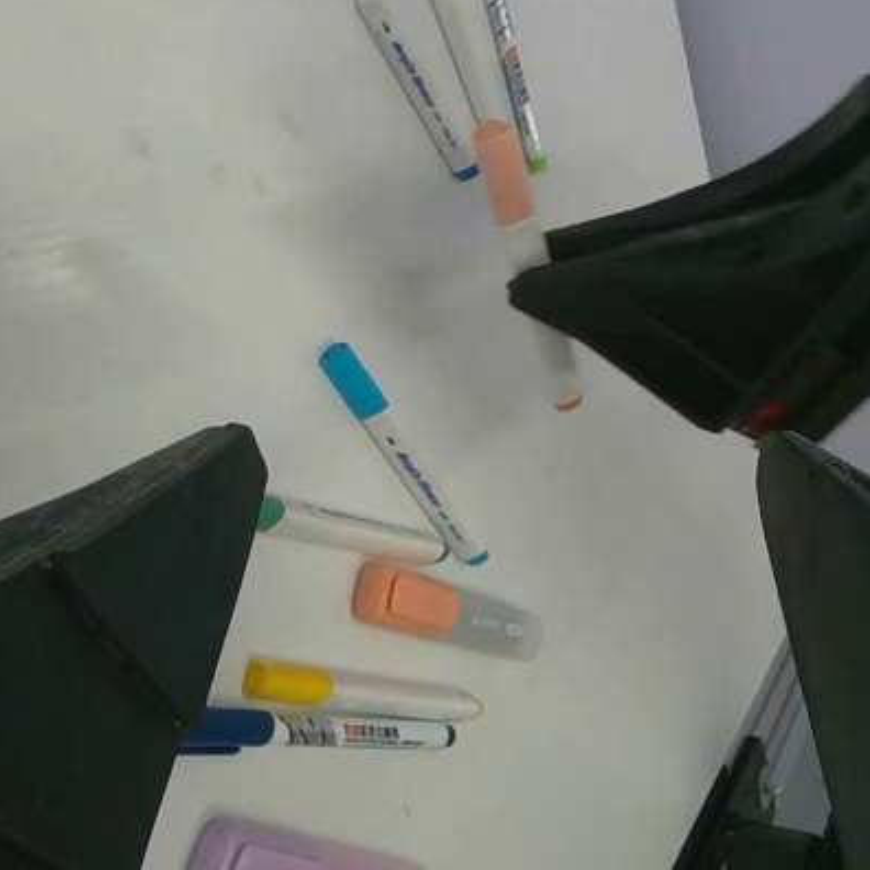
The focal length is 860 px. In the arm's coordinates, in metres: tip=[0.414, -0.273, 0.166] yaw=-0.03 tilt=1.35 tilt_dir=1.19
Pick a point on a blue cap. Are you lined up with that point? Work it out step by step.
Blue cap: at (339, 363)
Where the gripper would land, going straight down: (41, 490)
Gap right in the picture ≈ 0.100 m
Gap up in the picture ≈ 0.057 m
Picture right, in the arm's axes = (cos(yaw), sin(yaw)) = (cos(-0.03), sin(-0.03)) = (1.000, -0.030)
Picture up, in the arm's axes = (-sin(yaw), cos(yaw)) = (0.030, 1.000)
Move = gap right · picture right + gap up · picture up = 0.100 · (1.000, -0.030) + 0.057 · (0.030, 1.000) = (0.102, 0.054) m
Goal = tip + move = (0.414, -0.273) + (0.102, 0.054) = (0.516, -0.219) m
Length of the move = √(0.102² + 0.054²) = 0.115 m
Lined up (within 0.02 m)? 0.115 ≥ 0.02, so no
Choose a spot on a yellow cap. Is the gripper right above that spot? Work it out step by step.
Yellow cap: at (271, 682)
Where the gripper would land, going straight down: (41, 490)
Gap right in the picture ≈ 0.082 m
Gap up in the picture ≈ -0.055 m
Picture right, in the arm's axes = (cos(yaw), sin(yaw)) = (cos(-0.03), sin(-0.03)) = (1.000, -0.030)
Picture up, in the arm's axes = (-sin(yaw), cos(yaw)) = (0.030, 1.000)
Move = gap right · picture right + gap up · picture up = 0.082 · (1.000, -0.030) + (-0.055) · (0.030, 1.000) = (0.080, -0.057) m
Goal = tip + move = (0.414, -0.273) + (0.080, -0.057) = (0.494, -0.330) m
Length of the move = √(0.080² + (-0.057)²) = 0.098 m
Lined up (within 0.02 m)? 0.098 ≥ 0.02, so no
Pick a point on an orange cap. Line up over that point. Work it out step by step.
Orange cap: at (403, 600)
Where the gripper would land, going straight down: (41, 490)
Gap right in the picture ≈ 0.136 m
Gap up in the picture ≈ -0.029 m
Picture right, in the arm's axes = (cos(yaw), sin(yaw)) = (cos(-0.03), sin(-0.03)) = (1.000, -0.030)
Picture up, in the arm's axes = (-sin(yaw), cos(yaw)) = (0.030, 1.000)
Move = gap right · picture right + gap up · picture up = 0.136 · (1.000, -0.030) + (-0.029) · (0.030, 1.000) = (0.135, -0.033) m
Goal = tip + move = (0.414, -0.273) + (0.135, -0.033) = (0.549, -0.306) m
Length of the move = √(0.135² + (-0.033)²) = 0.139 m
Already lined up (within 0.02 m)? 0.139 ≥ 0.02, so no
